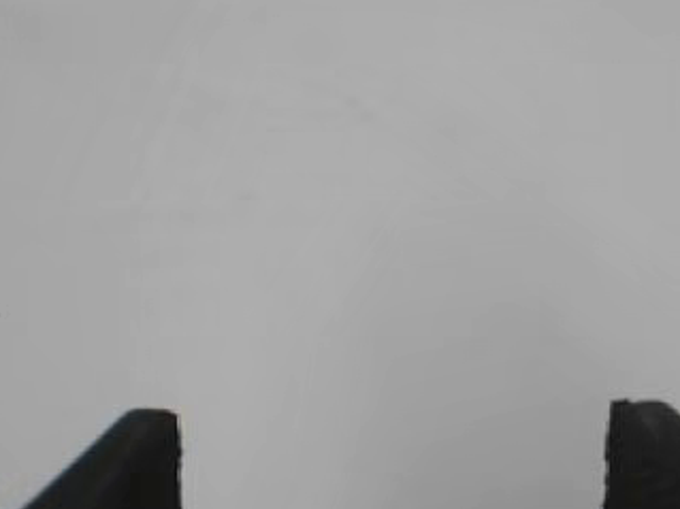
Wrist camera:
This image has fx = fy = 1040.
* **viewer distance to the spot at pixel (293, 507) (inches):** 14.8
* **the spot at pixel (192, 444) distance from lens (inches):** 15.4
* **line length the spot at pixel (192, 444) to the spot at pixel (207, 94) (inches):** 7.1
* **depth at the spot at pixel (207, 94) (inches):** 19.6
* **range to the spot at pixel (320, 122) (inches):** 19.1
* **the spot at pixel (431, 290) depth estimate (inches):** 16.8
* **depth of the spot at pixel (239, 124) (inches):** 19.1
